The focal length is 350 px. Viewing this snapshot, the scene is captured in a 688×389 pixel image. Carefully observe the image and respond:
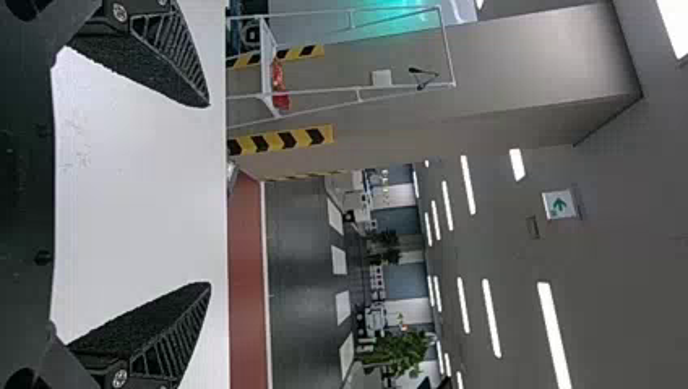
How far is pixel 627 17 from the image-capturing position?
2.138 m

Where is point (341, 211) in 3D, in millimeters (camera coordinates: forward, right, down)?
(8534, -187, 446)

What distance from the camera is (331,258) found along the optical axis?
21.691 feet

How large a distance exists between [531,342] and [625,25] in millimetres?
3662

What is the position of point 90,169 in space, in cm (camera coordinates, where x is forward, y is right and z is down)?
(32.4, -24.1, -2.2)

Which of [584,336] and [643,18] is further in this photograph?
[584,336]

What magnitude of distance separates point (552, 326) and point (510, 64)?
2805 millimetres

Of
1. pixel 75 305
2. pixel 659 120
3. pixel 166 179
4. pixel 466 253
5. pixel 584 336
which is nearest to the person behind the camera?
pixel 75 305

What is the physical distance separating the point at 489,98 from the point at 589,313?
2124mm

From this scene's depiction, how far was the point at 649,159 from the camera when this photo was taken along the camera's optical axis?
2092mm

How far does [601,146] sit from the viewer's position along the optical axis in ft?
8.330

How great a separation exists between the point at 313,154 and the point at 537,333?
11.448 feet

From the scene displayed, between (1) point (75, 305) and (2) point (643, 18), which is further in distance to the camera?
(2) point (643, 18)

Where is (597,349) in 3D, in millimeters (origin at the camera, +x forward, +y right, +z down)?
(2879, 2051, 1291)

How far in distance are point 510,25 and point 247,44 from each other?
5.946 ft

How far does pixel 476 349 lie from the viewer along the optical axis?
740.5 cm

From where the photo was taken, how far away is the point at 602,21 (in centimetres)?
222.1

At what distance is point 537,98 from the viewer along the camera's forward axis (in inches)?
84.97

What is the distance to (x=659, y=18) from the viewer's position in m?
1.916

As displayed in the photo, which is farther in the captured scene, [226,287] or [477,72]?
[477,72]

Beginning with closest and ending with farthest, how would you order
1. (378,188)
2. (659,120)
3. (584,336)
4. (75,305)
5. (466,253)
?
1. (75,305)
2. (659,120)
3. (584,336)
4. (466,253)
5. (378,188)

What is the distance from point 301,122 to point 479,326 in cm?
620.5

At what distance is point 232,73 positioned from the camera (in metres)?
2.467
